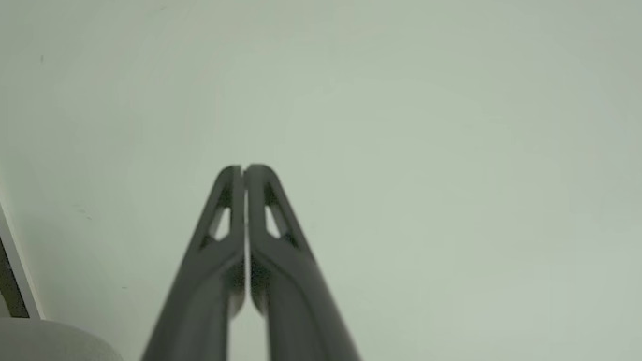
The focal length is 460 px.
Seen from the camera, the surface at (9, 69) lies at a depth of fifty-eight centimetres.
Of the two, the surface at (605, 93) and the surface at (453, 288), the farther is the surface at (453, 288).
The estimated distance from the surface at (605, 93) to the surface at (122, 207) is seventy-six centimetres.
